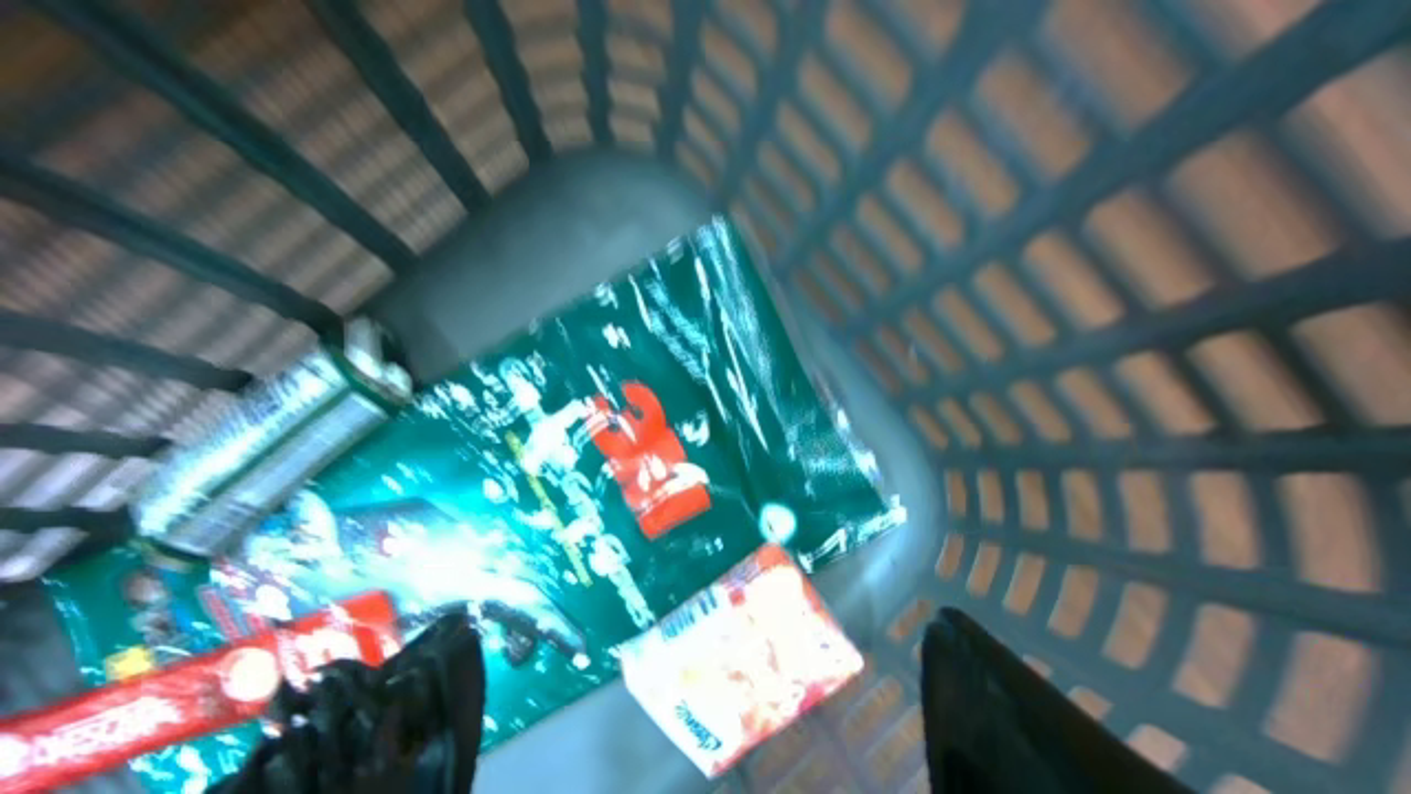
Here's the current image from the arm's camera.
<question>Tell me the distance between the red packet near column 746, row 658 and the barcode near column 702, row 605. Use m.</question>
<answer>approx 0.024 metres</answer>
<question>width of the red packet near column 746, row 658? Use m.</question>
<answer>Probably around 0.072 metres.</answer>
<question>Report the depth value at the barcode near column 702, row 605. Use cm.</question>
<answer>Roughly 25.9 centimetres.</answer>
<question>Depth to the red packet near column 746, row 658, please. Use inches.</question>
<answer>Roughly 10.0 inches from the viewpoint.</answer>
